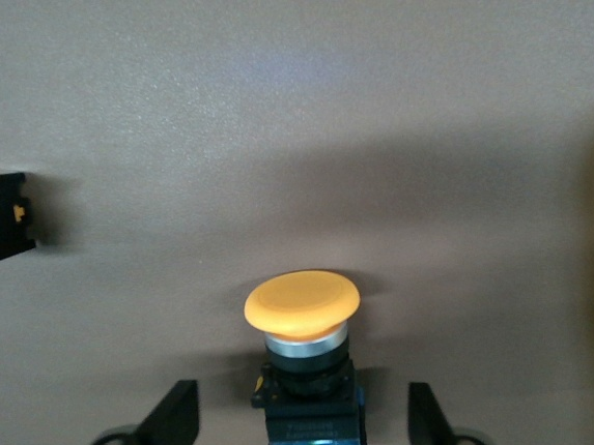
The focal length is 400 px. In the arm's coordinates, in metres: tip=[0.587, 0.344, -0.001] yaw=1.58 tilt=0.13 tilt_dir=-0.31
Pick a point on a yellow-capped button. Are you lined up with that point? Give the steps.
Yellow-capped button: pixel (304, 388)
Spot straight below the gripper: (307, 395)
Gap right in the image ≈ 0.002 m
Gap up in the image ≈ 0.020 m
Image right, in the arm's axes = (cos(yaw), sin(yaw)) = (cos(1.58), sin(1.58)) = (-0.009, 1.000)
Image up, in the arm's axes = (-sin(yaw), cos(yaw)) = (-1.000, -0.009)
Move = gap right · image right + gap up · image up = 0.002 · (-0.009, 1.000) + 0.020 · (-1.000, -0.009) = (-0.020, 0.002) m
Target = tip + move = (0.587, 0.344) + (-0.020, 0.002) = (0.567, 0.346) m
Length of the move = √((-0.020)² + 0.002²) = 0.02010 m
Lined up (within 0.02 m)? 0.02010 ≥ 0.02, so no
